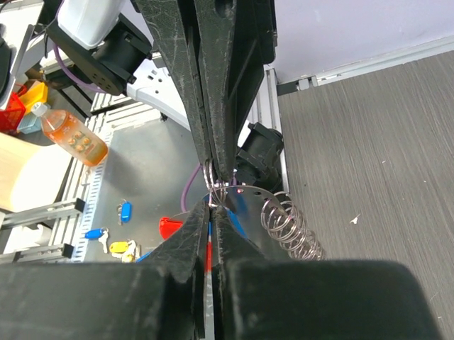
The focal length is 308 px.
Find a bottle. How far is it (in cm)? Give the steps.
Location: (68, 135)
Opposite edges: (33, 106), (104, 159)
Span in pixels = √((104 - 33)² + (159 - 106)²) = 89 px
True span ≈ 20.4 cm
Depth = focal length · true span / span in pixels = 308 · 20.4 / 89 = 70.6 cm
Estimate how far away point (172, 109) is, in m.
0.46
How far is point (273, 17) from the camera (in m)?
0.16
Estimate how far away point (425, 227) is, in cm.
46.1
